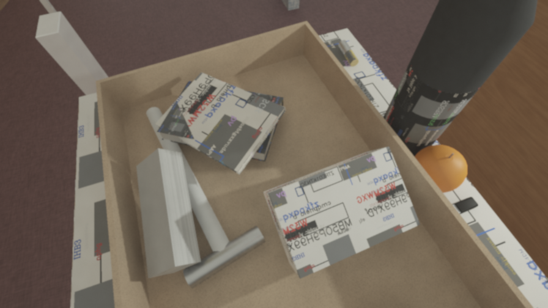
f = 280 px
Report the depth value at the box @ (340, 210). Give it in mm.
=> 332
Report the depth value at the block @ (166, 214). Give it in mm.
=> 345
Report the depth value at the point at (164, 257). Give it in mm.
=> 333
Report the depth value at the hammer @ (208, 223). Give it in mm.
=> 384
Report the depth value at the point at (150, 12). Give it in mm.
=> 2363
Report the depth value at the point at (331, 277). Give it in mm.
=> 366
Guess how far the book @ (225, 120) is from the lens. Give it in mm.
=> 440
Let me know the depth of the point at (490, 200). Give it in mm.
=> 771
